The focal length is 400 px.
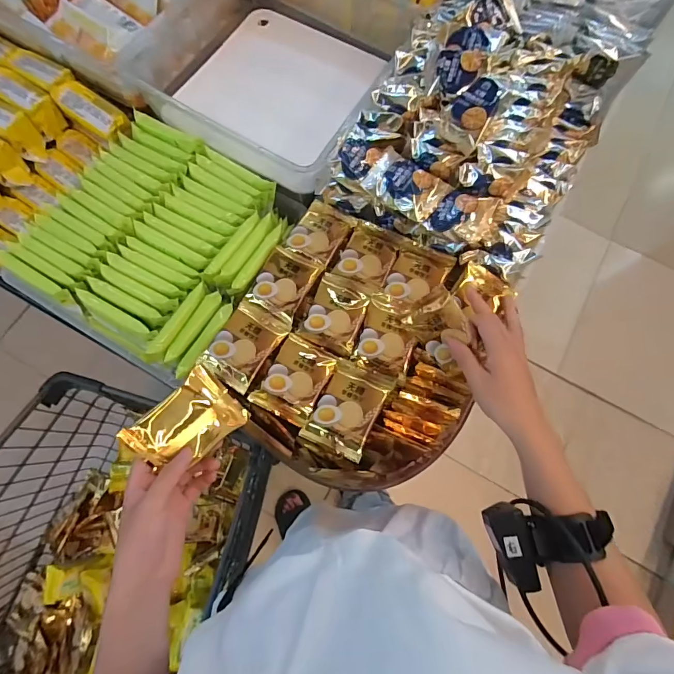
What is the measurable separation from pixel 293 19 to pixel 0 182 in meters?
0.51

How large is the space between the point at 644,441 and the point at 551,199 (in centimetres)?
112.0

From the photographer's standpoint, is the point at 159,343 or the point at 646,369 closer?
the point at 159,343

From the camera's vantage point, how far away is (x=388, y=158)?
473mm

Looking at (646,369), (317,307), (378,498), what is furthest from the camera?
(646,369)

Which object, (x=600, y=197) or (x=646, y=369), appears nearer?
(x=646, y=369)

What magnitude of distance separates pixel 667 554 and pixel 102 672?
1569 millimetres

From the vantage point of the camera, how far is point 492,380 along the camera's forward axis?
38.2 centimetres

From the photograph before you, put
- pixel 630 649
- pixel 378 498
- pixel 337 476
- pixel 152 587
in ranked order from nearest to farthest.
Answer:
pixel 630 649
pixel 152 587
pixel 337 476
pixel 378 498

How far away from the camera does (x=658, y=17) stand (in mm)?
506

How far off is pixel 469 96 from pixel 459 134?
0.139 feet

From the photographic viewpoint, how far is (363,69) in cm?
58.1

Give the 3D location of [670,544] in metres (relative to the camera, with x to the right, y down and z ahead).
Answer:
(1.037, 0.644, 1.240)

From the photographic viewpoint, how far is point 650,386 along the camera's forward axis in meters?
1.56

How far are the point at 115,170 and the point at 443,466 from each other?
1128 millimetres

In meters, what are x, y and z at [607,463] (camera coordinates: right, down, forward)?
(0.850, 0.399, 1.255)

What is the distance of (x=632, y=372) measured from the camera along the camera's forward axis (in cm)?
163.2

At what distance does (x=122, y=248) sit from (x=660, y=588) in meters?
1.65

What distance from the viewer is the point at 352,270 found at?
1.618 ft

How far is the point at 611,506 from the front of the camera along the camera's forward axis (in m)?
1.26

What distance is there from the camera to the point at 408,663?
20.1cm

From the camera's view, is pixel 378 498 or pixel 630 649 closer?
pixel 630 649

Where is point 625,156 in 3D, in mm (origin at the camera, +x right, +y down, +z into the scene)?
(1185, -743, 1641)
